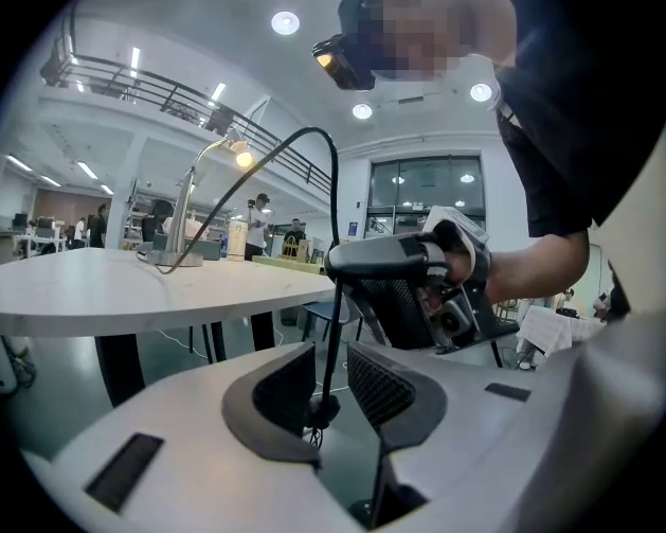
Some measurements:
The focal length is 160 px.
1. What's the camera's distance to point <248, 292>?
7.4 inches
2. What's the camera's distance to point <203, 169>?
97.7 inches
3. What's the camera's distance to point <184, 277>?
8.0 inches
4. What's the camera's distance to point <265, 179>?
121.2 inches
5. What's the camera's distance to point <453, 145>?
129.0 inches
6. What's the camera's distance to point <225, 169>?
99.5 inches
